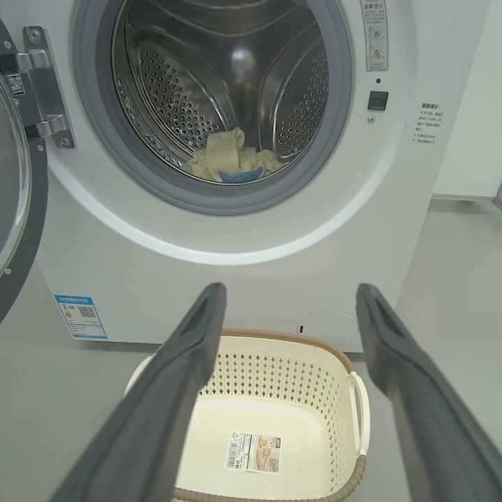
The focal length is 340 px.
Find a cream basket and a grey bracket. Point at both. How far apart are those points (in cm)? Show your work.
Cream basket: at (285, 391), depth ≈ 56.1 cm
Grey bracket: at (34, 61), depth ≈ 36.4 cm
Difference in the image plane ≈ 52.6 cm
Depth difference = 56.1 - 36.4 = 19.7 cm
Distance = √(difference in the image plane² + depth difference²) = √(52.6² + 19.7²) = 56.2 cm
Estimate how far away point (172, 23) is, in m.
0.634
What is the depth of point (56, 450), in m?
0.492
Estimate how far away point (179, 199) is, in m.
0.483
